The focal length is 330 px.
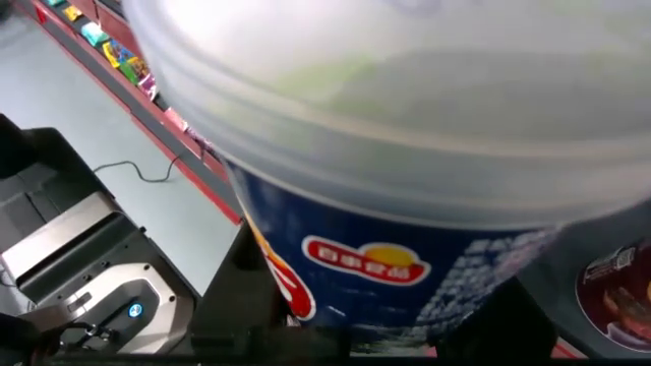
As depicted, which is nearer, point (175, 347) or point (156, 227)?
point (175, 347)

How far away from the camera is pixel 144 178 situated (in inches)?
53.76

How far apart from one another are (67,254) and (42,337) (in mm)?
117

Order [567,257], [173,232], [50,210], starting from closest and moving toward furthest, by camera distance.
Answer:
[567,257] → [50,210] → [173,232]

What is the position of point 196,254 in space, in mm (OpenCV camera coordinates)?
(-460, 262, 1231)

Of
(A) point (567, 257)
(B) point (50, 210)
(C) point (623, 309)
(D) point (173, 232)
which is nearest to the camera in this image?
(C) point (623, 309)

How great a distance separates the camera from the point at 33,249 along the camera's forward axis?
435mm

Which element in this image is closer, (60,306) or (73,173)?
(60,306)

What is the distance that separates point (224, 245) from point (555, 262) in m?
1.133

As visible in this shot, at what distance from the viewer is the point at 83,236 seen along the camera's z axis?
0.450 meters

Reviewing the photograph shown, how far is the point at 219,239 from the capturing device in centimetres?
124.6

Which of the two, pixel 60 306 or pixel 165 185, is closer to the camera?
pixel 60 306

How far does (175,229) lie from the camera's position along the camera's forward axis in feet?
4.241

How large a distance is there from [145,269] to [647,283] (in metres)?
0.482

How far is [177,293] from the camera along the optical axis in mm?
416

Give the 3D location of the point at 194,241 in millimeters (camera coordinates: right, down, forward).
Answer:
(-477, 218, 1256)

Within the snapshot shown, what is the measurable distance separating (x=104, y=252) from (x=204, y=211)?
2.858ft

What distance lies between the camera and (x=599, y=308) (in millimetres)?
223

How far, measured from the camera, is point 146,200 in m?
1.366

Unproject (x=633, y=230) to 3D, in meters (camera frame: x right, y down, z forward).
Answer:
(0.248, 0.037, 0.263)

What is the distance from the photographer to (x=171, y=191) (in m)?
1.371

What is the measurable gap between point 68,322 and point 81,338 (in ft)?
0.081

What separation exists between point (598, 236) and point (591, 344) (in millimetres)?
84
